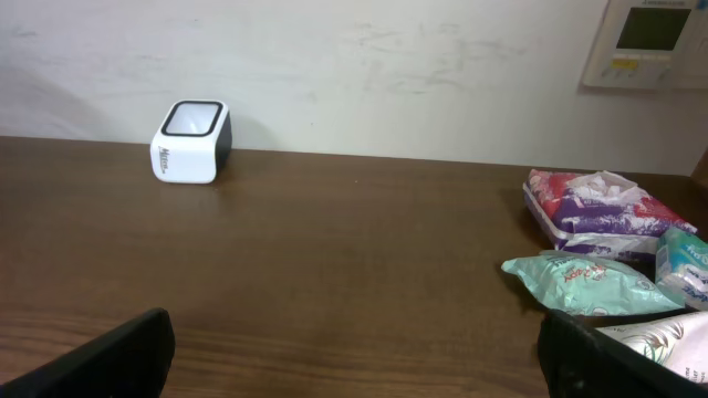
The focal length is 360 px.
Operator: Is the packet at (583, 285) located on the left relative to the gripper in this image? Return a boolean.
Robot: False
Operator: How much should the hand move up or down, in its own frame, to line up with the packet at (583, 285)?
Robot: Down by 12.9 cm.
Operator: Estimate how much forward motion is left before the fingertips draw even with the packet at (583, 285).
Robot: 18.2 cm.
